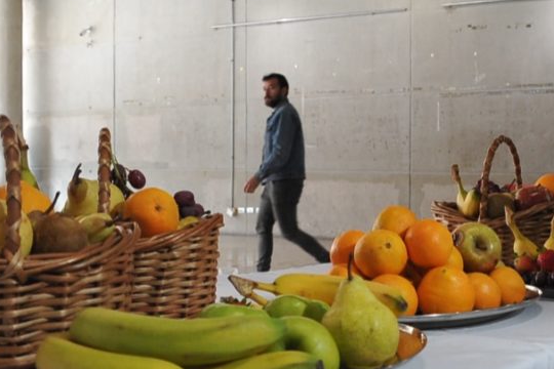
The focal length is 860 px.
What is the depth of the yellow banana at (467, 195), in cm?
207.8
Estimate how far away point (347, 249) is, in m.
1.44
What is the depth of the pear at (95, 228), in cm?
104.9
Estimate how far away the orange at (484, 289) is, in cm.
137.5
